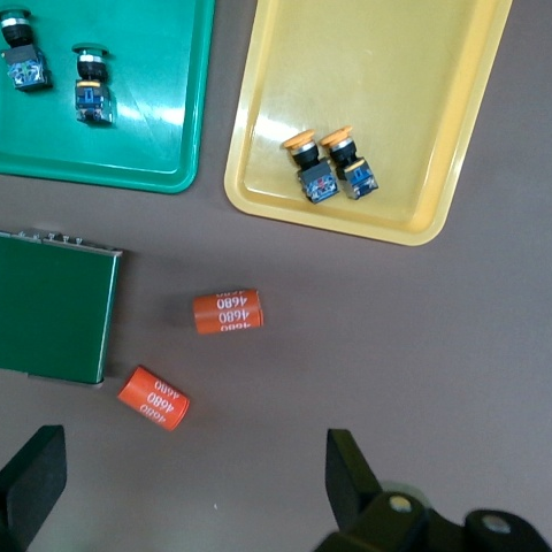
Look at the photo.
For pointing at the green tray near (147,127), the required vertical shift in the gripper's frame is up.
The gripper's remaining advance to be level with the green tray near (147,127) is 373 millimeters.
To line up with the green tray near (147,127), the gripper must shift left.
